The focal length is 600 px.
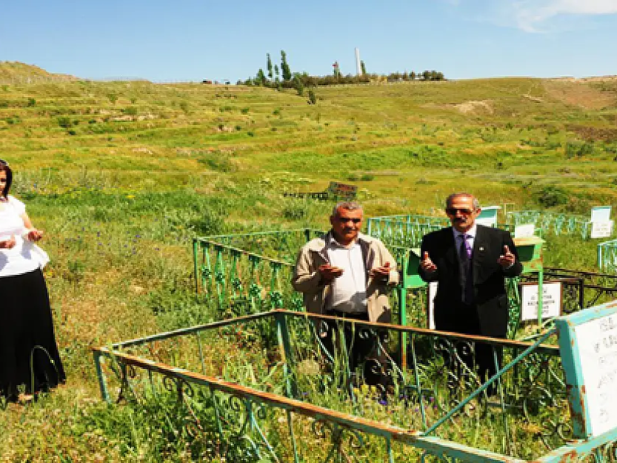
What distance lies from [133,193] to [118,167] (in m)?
11.1

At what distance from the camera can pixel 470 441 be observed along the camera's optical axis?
3.00 meters

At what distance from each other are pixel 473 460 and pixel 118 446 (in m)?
2.02

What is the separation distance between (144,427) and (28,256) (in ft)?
5.96

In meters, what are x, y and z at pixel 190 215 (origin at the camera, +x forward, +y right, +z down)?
(14.96, -2.92, -0.40)

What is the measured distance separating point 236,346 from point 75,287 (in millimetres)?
3235

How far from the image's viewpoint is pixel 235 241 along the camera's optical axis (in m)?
10.4

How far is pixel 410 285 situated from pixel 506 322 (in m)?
1.38

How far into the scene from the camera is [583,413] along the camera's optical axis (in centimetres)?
195

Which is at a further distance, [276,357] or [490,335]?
[276,357]

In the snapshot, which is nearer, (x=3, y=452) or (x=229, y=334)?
(x=3, y=452)

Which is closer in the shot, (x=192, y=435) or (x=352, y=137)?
(x=192, y=435)

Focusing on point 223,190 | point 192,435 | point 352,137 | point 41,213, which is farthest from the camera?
point 352,137

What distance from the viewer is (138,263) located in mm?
9093

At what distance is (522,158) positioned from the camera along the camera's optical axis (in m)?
51.9

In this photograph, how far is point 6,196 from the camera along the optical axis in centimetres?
441

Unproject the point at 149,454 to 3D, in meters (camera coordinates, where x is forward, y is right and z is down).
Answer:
(3.11, -0.82, 1.15)

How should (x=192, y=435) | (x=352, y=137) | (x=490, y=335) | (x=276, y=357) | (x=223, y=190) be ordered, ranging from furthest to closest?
(x=352, y=137) > (x=223, y=190) > (x=276, y=357) > (x=490, y=335) > (x=192, y=435)

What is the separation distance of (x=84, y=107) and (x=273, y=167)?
30752mm

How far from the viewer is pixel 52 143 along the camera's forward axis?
41.6 meters

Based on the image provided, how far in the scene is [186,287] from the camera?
8.24 metres

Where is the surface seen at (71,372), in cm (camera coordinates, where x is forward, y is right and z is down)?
(505, -197, 118)

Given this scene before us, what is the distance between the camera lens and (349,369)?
165 inches
